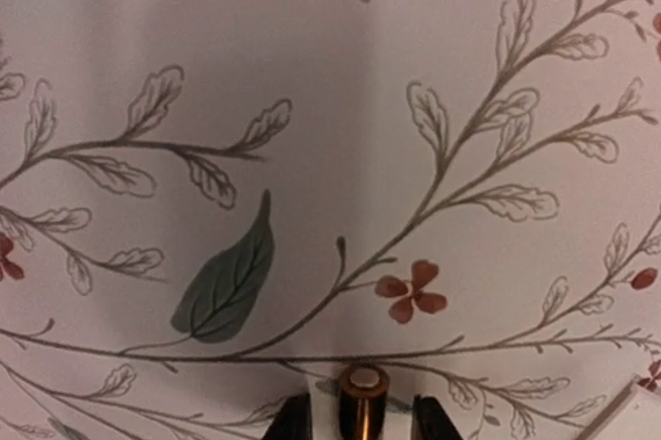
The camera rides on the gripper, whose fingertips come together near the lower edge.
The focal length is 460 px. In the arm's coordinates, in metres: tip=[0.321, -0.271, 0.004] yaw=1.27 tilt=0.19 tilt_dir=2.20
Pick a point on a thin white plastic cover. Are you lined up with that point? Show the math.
Thin white plastic cover: at (650, 435)
Going straight down, the gripper lands at: (362, 420)
Error right in the picture ≈ 0.092 m
Error up in the picture ≈ -0.032 m
Picture right, in the arm's axes = (cos(yaw), sin(yaw)) = (cos(1.27), sin(1.27)) = (0.296, 0.955)
Picture up, in the arm's axes = (-sin(yaw), cos(yaw)) = (-0.955, 0.296)
Move = error right × picture right + error up × picture up = 0.092 × (0.296, 0.955) + (-0.032) × (-0.955, 0.296) = (0.058, 0.078) m
Target = tip + move = (0.321, -0.271) + (0.058, 0.078) = (0.379, -0.193) m
Length of the move = √(0.058² + 0.078²) = 0.097 m
Lined up (within 0.02 m)? 0.097 ≥ 0.02, so no
